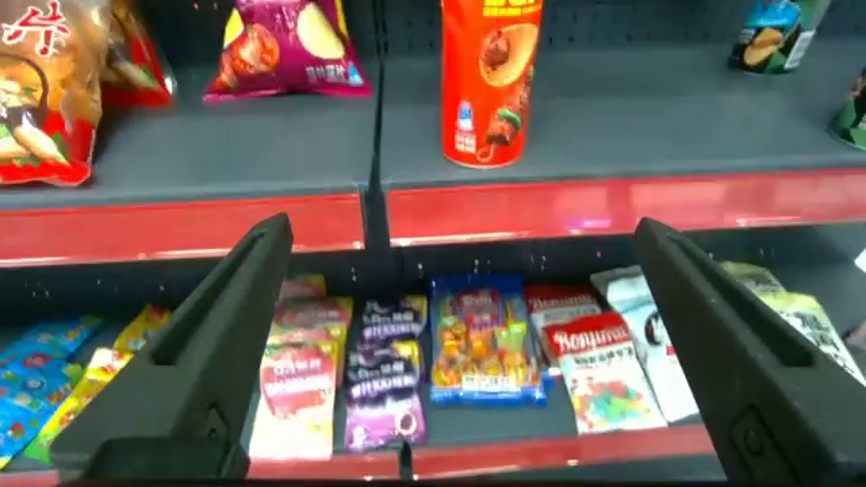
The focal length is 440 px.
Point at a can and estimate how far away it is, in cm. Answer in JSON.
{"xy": [491, 27], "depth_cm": 27.2}
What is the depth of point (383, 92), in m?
0.456
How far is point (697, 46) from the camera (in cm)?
54.8
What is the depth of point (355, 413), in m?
0.608
